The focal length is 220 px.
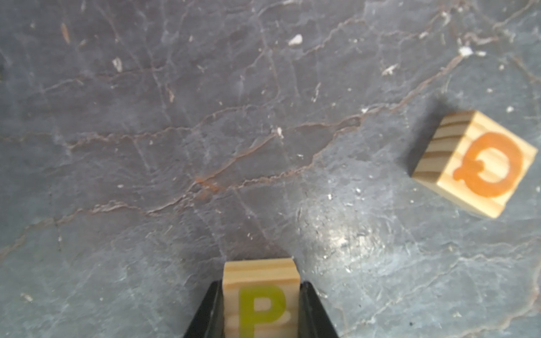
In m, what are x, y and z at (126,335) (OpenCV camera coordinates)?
(-0.065, 0.071, 0.097)

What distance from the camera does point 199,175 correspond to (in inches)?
3.63

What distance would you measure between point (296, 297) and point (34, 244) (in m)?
0.111

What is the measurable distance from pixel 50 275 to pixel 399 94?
165mm

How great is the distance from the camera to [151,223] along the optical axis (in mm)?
92

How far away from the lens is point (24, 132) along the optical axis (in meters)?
0.084

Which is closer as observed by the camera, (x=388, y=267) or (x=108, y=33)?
(x=108, y=33)

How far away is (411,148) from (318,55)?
0.055 metres

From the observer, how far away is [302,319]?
0.267ft

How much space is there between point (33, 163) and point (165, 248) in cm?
6.2

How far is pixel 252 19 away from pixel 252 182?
2.38 inches

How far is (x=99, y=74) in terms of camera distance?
8.4 centimetres

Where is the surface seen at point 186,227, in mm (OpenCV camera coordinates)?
(-37, 24, 94)

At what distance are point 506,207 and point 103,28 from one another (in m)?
0.187

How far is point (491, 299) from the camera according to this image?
0.367ft

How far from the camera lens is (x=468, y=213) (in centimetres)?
10.6

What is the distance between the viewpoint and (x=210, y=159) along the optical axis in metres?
0.092

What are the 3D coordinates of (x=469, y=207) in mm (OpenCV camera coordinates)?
(82, 15, 95)

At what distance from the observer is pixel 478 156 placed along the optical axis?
8.7 cm

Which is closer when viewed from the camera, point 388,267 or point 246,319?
point 246,319
